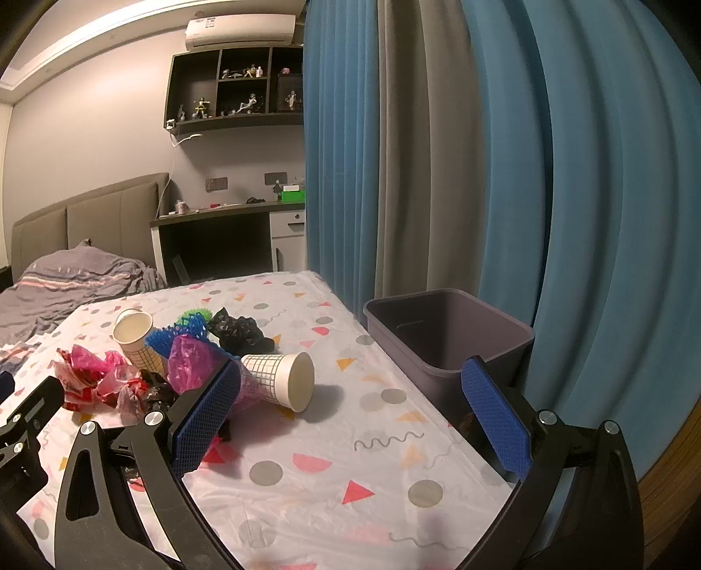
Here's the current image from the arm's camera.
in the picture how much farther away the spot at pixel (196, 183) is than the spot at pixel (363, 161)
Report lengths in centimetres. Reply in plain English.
The additional distance from the camera to the spot at pixel (196, 183), beyond the spot at pixel (363, 161), is 101.7 centimetres.
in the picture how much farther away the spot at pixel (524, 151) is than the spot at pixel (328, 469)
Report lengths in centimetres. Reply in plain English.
The additional distance from the camera to the spot at pixel (524, 151), beyond the spot at pixel (328, 469), is 10.9 centimetres.
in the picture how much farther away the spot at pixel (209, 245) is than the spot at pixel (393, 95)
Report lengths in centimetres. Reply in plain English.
The additional distance from the camera to the spot at pixel (209, 245), beyond the spot at pixel (393, 95), is 113.2 centimetres.
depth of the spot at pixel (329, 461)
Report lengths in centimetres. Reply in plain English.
From the viewpoint of this photo, the spot at pixel (329, 461) is 22.4 centimetres away.
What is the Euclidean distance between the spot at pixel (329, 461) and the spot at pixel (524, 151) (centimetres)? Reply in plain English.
The distance from the spot at pixel (329, 461) to the spot at pixel (524, 151) is 49.8 centimetres.
